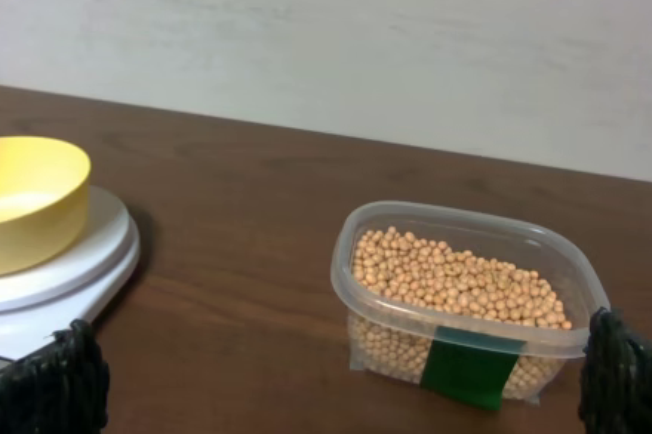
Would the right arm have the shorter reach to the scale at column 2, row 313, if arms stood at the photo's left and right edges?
no
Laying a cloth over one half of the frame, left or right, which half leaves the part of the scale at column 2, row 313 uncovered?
right
